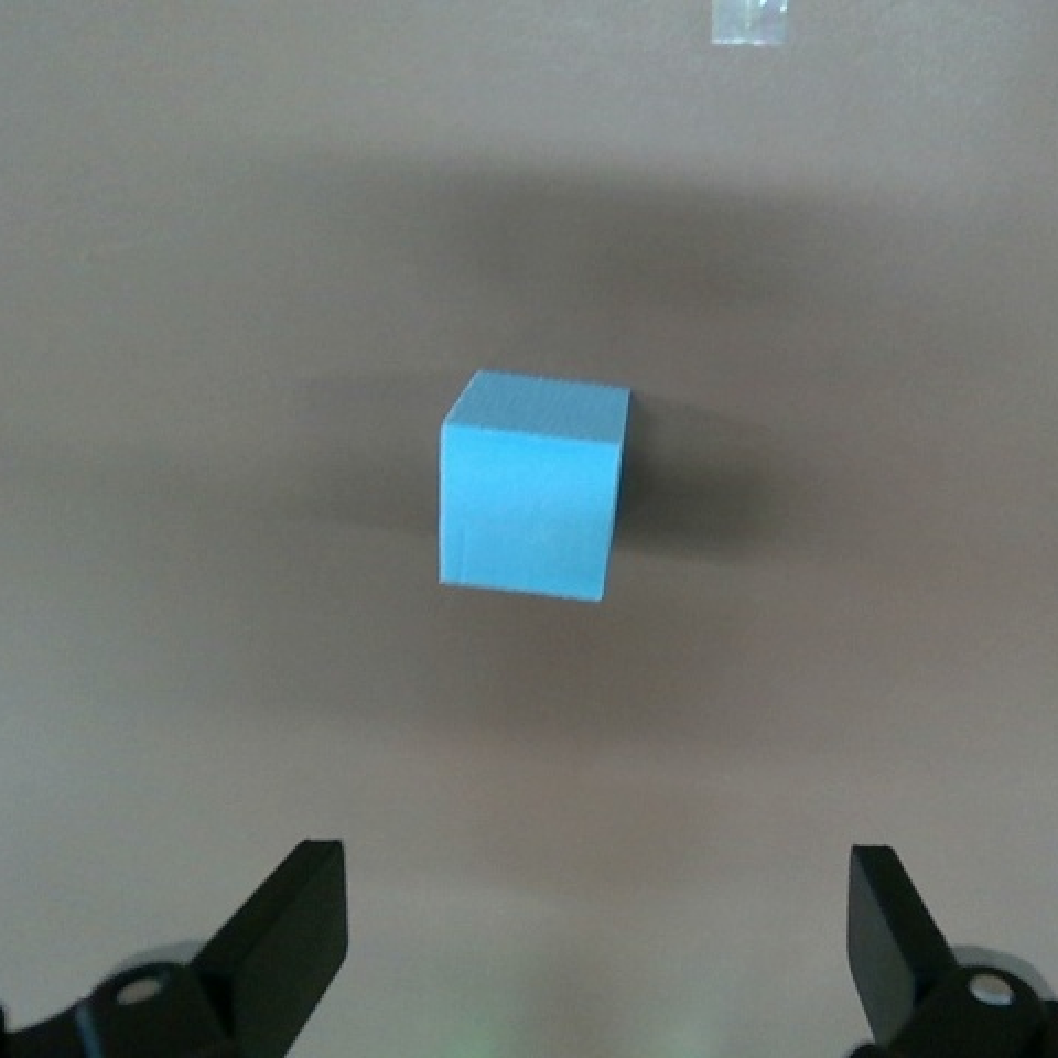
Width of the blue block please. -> roughly 5.5cm
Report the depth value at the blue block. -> roughly 26.2cm
